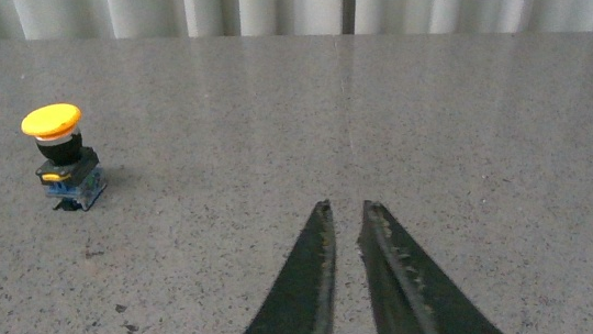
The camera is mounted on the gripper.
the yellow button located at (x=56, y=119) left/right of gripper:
Left.
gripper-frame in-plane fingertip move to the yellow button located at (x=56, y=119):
Left by 175 mm, then down by 83 mm.
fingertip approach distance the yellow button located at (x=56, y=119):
184 mm.
